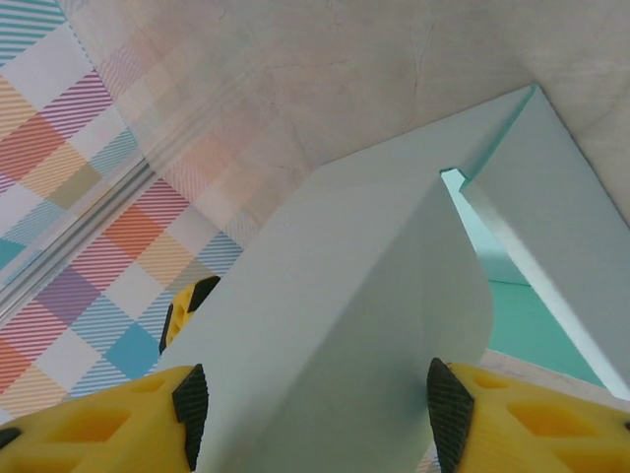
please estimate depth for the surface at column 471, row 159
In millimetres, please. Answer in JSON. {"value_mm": 105}
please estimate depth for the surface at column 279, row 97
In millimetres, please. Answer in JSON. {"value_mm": 214}
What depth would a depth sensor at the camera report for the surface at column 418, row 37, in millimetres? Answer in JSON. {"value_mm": 125}
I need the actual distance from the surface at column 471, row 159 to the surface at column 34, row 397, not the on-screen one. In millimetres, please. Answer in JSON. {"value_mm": 890}
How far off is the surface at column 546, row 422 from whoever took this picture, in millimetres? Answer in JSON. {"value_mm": 69}
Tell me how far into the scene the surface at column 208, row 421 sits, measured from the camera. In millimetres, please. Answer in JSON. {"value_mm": 103}
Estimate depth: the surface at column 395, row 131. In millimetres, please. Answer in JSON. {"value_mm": 170}
